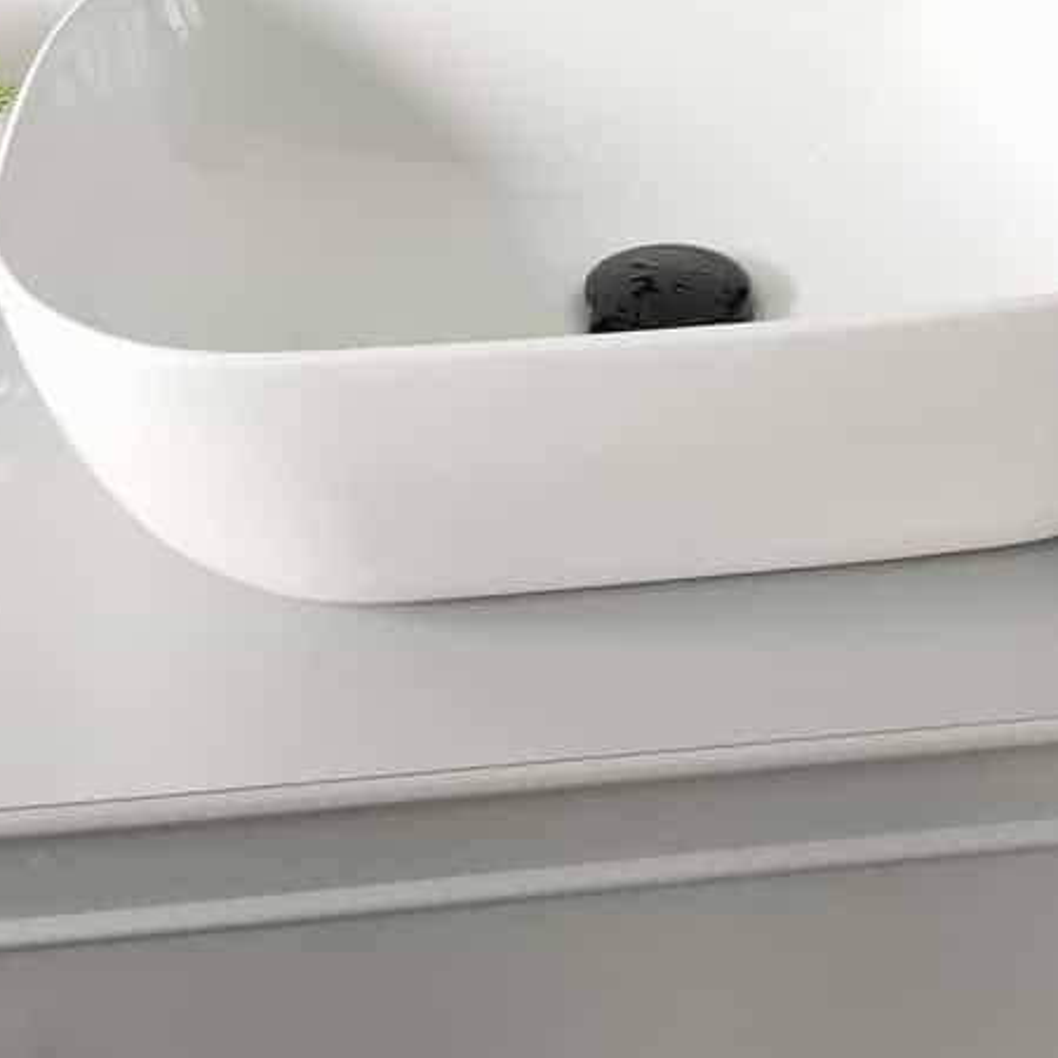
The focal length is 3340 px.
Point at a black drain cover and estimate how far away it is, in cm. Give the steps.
Location: (666, 290)
Edge pixels: (584, 295), (748, 285)
Span in pixels = sqrt((748 - 584)^2 + (295 - 285)^2) = 164 px
True span: about 6.1 cm
Distance = focal length * true span / span in pixels = 3340 * 6.1 / 164 = 124.2 cm
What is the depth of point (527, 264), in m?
1.28
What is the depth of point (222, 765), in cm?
106.1
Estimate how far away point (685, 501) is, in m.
1.08
